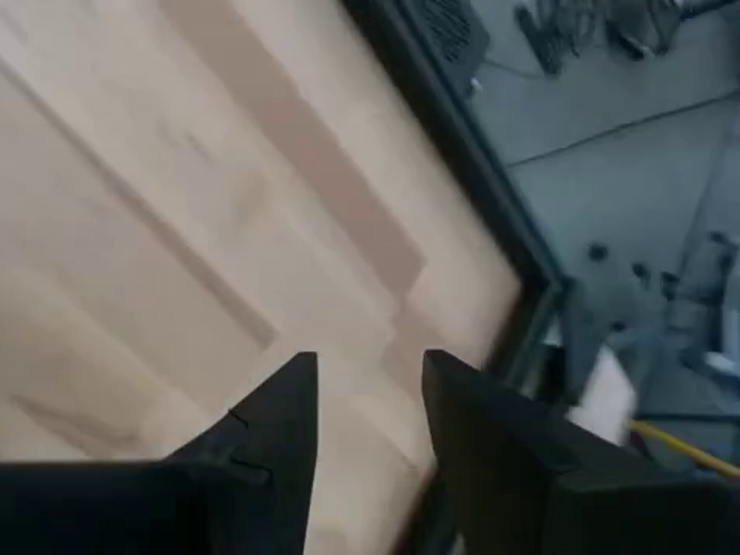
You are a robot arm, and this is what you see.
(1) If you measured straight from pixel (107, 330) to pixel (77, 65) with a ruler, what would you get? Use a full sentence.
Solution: Pixel (77, 65) lies at a distance from pixel (107, 330) of about 3.4 inches.
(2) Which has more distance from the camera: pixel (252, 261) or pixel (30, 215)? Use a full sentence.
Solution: Seen from the camera, of pixel (30, 215) and pixel (252, 261) the further one is pixel (252, 261).
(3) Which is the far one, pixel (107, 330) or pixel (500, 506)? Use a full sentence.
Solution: Of the pair pixel (107, 330) and pixel (500, 506), the one farther out is pixel (107, 330).
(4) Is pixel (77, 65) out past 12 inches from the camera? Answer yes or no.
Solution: No
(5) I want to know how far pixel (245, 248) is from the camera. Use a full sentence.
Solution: The distance from the camera to pixel (245, 248) comes out to 7.1 inches.
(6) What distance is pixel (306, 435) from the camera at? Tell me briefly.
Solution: The distance between the lens and pixel (306, 435) is 3.1 inches.
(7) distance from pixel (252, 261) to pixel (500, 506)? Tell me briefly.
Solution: The estimated distance from pixel (500, 506) to pixel (252, 261) is 5.3 inches.
